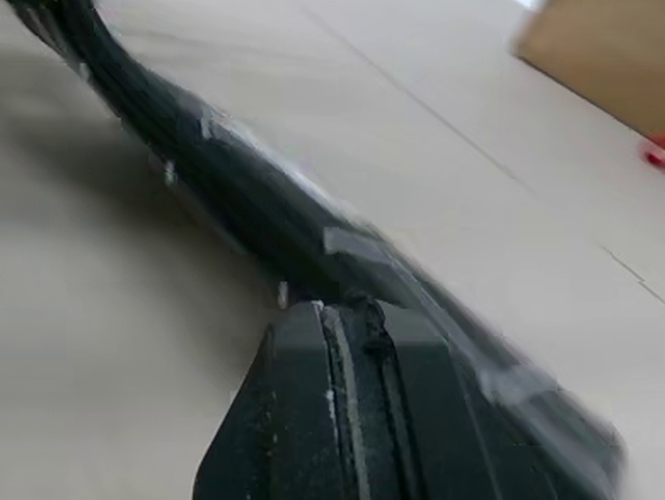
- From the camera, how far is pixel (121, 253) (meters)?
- It's 0.21 meters away.
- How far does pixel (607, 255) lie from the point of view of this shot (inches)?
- I'd say 13 inches.
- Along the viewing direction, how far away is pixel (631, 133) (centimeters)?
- About 52 centimeters from the camera.
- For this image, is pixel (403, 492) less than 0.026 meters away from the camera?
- no
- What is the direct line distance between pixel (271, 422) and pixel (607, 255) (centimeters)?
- I get 31 centimeters.
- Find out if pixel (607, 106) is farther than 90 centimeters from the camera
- no
